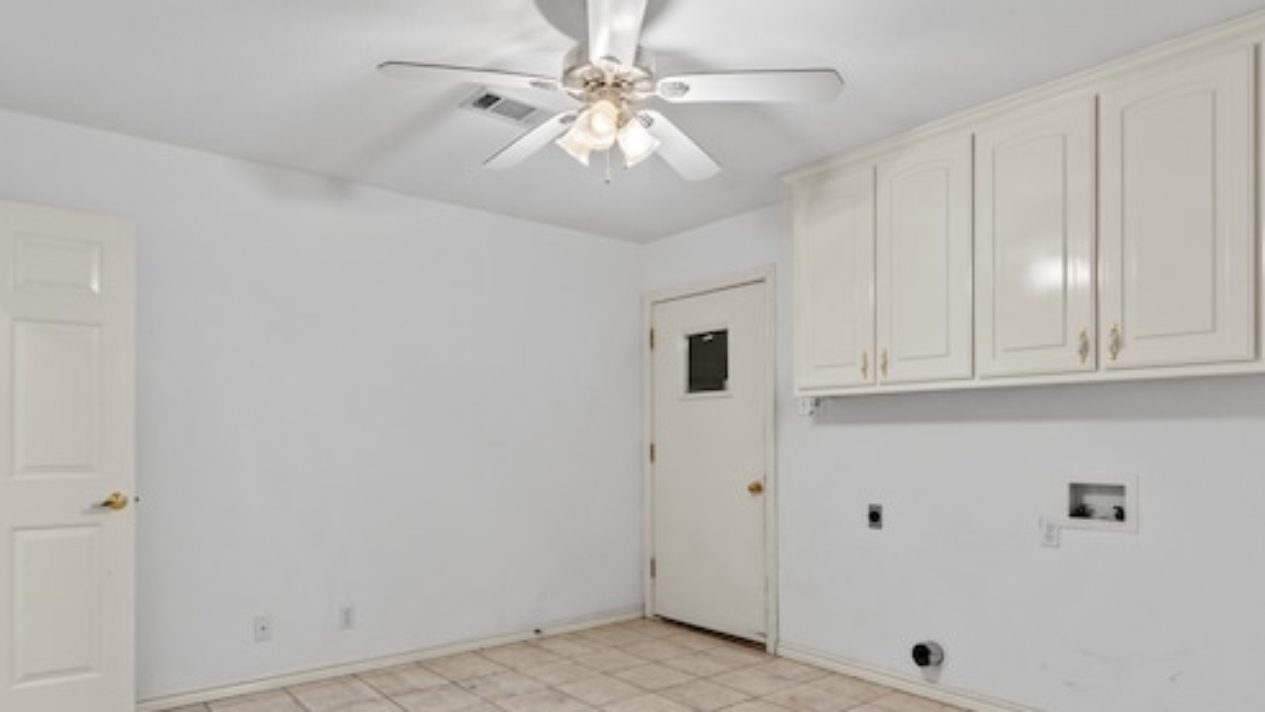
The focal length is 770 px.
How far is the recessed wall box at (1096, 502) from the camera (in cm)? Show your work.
Edge pixels: (1065, 505), (1136, 506)
Actual size ≈ 27.7 cm
Size in the image = √((1136 - 1065)² + (506 - 505)²) = 71 px
Depth = focal length · actual size / size in the image = 770 · 27.7 / 71 = 300.4 cm
